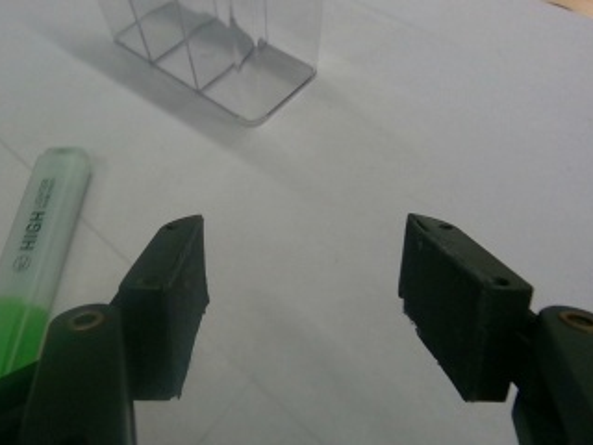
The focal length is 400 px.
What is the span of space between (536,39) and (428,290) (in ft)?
0.787

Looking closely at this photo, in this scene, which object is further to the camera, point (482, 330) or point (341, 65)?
point (341, 65)

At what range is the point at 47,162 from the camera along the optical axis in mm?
183

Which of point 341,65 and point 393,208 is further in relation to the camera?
point 341,65

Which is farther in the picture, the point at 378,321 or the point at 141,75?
the point at 141,75

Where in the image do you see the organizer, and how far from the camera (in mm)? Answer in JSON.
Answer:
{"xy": [223, 47], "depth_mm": 192}

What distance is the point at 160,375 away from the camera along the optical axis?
0.240ft

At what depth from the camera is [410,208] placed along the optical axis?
19.1 cm

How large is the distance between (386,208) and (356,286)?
4.2 cm

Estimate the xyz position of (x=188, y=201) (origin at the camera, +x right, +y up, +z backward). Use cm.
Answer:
(-5.2, 1.0, -19.0)

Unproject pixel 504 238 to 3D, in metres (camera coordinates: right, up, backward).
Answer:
(0.092, -0.007, -0.185)

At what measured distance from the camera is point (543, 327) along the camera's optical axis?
7.0cm

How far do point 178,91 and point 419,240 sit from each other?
7.20 inches

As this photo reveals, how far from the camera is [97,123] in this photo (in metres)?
0.215

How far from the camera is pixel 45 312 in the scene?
155mm

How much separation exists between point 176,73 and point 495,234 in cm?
18.8

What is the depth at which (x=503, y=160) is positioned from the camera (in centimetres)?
20.7

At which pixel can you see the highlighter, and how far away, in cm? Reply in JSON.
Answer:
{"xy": [28, 269], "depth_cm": 15.6}

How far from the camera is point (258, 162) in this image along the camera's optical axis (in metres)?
0.203
